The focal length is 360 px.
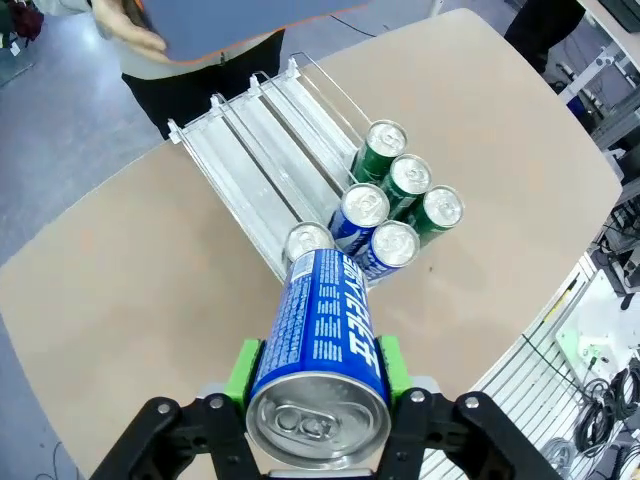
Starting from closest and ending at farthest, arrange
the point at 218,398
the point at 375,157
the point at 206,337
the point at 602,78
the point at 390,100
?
1. the point at 218,398
2. the point at 375,157
3. the point at 206,337
4. the point at 390,100
5. the point at 602,78

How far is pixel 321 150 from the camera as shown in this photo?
54.7 centimetres

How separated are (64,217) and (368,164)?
0.48 m

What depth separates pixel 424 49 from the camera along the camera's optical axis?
64.8cm

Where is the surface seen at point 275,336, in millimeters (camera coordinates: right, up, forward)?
(-18, -36, 136)

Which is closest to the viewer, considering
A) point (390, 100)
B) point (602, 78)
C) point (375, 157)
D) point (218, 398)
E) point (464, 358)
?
point (218, 398)

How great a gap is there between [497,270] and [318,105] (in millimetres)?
401

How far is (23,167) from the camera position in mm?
1348

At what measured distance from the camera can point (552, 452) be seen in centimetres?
58.2

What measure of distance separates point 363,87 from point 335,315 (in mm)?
555

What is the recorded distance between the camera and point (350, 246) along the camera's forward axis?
17.21 inches

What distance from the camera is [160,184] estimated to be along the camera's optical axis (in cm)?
50.9

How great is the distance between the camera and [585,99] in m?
1.99

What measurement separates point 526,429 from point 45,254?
96.5 cm

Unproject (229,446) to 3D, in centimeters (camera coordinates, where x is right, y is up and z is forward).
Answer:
(-2.5, -5.5, 8.5)

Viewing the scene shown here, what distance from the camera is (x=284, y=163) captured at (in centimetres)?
53.5

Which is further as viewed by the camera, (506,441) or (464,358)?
(464,358)

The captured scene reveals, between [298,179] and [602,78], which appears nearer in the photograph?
[298,179]

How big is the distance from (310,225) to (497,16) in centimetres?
270.7

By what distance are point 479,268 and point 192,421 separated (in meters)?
0.53

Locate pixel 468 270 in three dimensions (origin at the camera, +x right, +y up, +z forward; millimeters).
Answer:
(230, -43, 533)

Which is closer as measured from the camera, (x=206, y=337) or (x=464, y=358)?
(x=206, y=337)

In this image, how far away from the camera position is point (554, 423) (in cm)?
61.5
